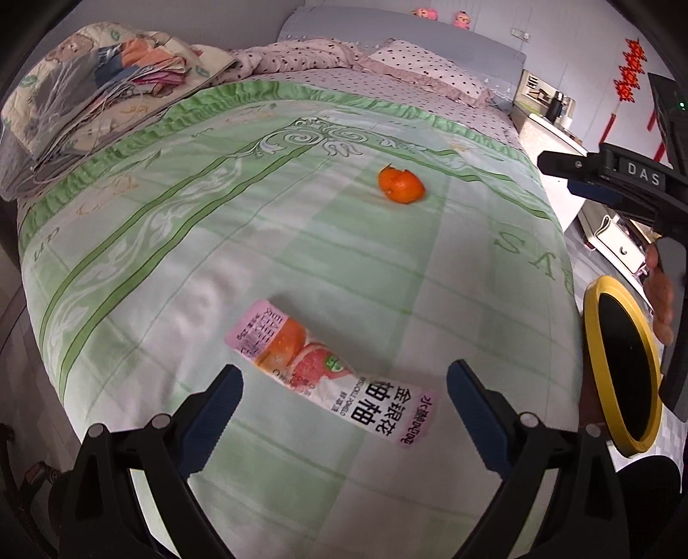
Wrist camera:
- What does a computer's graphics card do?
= A graphics card processes and produces the images shown on a computer's display.
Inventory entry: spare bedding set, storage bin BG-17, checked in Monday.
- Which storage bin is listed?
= The storage bin listed is BG-17.
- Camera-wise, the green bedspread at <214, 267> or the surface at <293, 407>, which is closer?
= surface at <293, 407>
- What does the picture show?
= A gripper is held over a bed with a pale green cover, on which lie a printed wrapper and a small orange item.
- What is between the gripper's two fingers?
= It is a pink and white printed wrapper with pictures of fruit and Chinese writing.
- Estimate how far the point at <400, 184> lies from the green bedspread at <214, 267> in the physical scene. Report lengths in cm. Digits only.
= 21.9
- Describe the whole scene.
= A bed with a pale green cover fills most of a bedroom, with a printed wrapper and a small orange item lying on it. Folded bedding is piled at the left, and polka-dot pillows rest against a grey headboard. On the right are white furniture, red hanging decorations and a hand holding a black device marked DAS.
